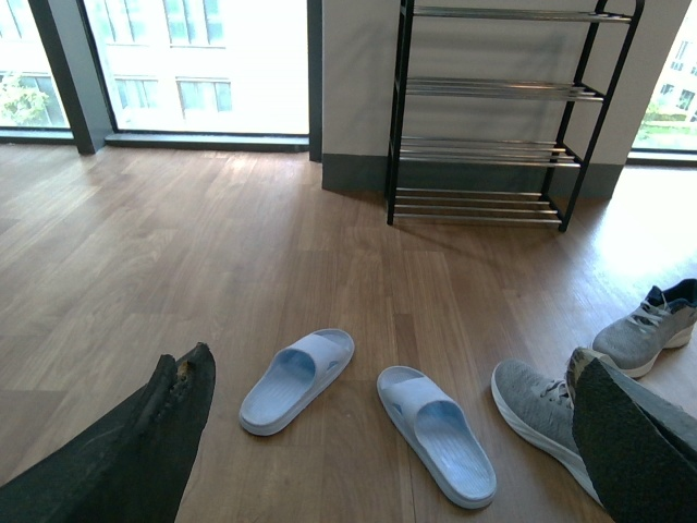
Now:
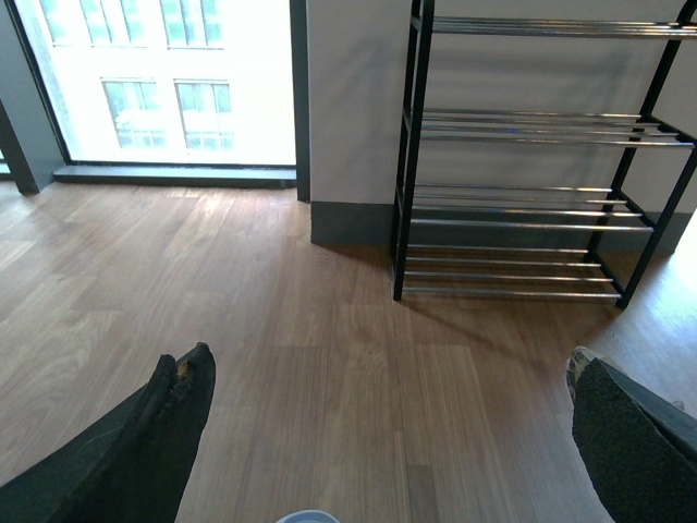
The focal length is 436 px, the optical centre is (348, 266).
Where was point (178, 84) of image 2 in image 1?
[179, 82]
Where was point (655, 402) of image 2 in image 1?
on the gripper
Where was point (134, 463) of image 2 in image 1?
on the gripper
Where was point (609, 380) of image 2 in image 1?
on the gripper
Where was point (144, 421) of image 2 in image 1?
on the gripper
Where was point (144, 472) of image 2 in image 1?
on the gripper
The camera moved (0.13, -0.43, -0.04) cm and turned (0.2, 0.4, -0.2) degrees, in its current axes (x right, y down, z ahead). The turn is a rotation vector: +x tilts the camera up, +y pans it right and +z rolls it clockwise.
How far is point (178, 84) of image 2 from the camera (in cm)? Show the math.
Match in image 1: (179, 82)
Lens distortion: small
Without the rotation = (179, 82) rotated by (-0.2, -0.4, 0.2) degrees = (176, 83)
Parallax in x = 176 - 178 = -2 px, too small to triangulate
Depth by eye ≈ 144.6 cm
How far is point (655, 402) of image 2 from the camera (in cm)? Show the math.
Match in image 1: it moves with the camera, so can't triangulate
Depth by eye ≈ 7.8 cm
